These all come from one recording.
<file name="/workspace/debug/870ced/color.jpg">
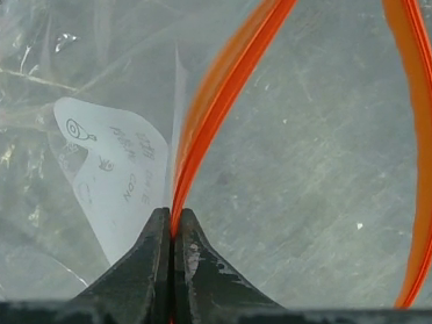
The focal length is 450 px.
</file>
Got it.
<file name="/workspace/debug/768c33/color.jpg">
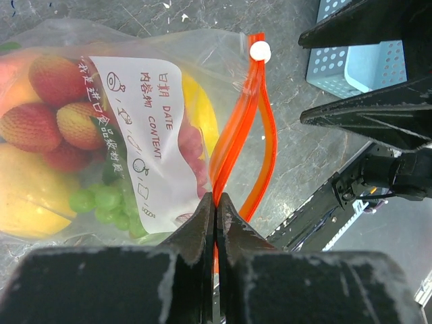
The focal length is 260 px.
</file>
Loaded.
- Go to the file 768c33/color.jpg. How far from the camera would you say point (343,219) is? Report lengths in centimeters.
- 53.2 cm
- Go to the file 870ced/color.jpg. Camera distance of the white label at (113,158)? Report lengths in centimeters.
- 32.2 cm
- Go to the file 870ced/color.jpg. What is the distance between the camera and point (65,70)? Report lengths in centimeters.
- 30.1 cm
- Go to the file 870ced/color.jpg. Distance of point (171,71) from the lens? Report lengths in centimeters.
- 30.9 cm
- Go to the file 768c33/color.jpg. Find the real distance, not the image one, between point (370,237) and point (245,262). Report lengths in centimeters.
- 67.5 cm
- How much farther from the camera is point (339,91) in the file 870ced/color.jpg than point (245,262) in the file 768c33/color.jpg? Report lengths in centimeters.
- 28.9 cm
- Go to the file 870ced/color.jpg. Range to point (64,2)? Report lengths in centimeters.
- 29.4 cm
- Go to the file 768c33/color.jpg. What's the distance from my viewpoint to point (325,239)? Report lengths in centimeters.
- 51.1 cm
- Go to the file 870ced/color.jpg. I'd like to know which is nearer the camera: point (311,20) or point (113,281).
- point (113,281)
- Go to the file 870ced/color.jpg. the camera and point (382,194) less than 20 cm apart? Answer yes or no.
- no
